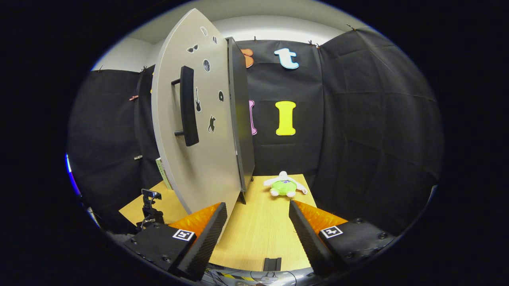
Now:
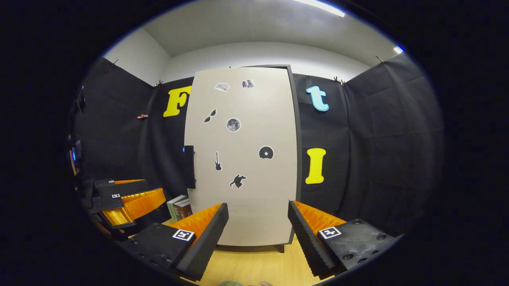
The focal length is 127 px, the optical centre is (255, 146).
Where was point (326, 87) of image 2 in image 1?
[298, 49]
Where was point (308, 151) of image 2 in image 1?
[277, 103]
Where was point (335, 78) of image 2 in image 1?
[310, 42]
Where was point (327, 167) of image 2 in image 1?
[298, 120]
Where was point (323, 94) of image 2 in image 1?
[293, 55]
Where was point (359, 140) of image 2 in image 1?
[333, 95]
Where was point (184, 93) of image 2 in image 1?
hidden
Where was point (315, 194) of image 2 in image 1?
[288, 147]
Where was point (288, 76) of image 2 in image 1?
[228, 43]
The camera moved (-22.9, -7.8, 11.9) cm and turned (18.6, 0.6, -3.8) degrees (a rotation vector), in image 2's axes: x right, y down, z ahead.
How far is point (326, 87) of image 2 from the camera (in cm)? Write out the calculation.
In image 1: (298, 49)
Lens distortion: too large to triangulate
Depth: about 95.7 cm
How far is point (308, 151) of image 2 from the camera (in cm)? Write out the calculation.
In image 1: (277, 103)
Lens distortion: too large to triangulate
Depth: about 91.7 cm
